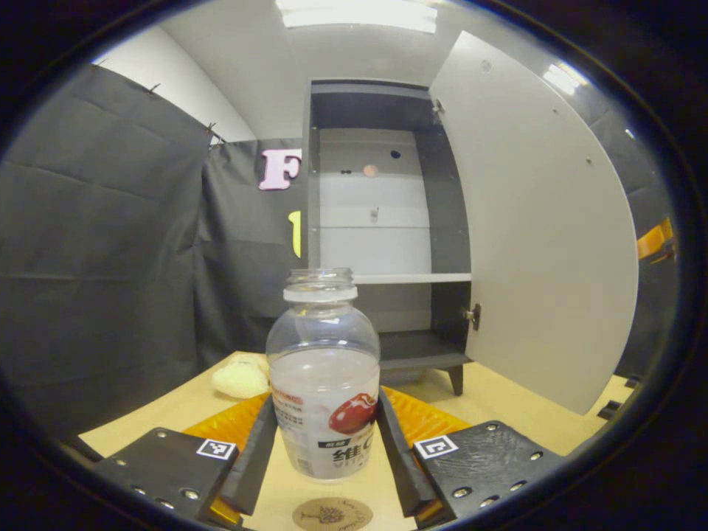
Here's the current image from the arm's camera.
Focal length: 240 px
Going straight from pixel (151, 380) to the grey cabinet near (375, 220) covers 116.0 centimeters.
Pixel (295, 90) sits 194.8 centimeters from the camera.
Pixel (209, 423) and the grey cabinet near (375, 220) differ in depth, and the closer of them is pixel (209, 423).
